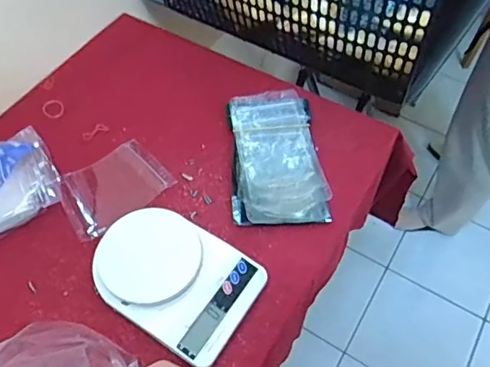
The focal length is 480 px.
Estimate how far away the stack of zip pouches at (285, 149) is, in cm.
63.5
